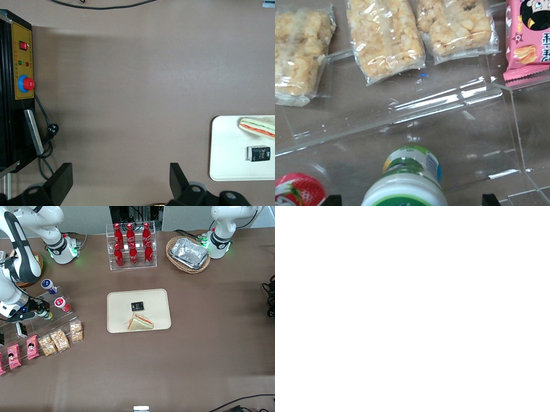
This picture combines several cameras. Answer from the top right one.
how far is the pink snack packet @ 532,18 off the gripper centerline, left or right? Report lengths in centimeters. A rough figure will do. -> 10 cm right
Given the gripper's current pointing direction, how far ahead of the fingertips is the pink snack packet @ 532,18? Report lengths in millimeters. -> 78 mm
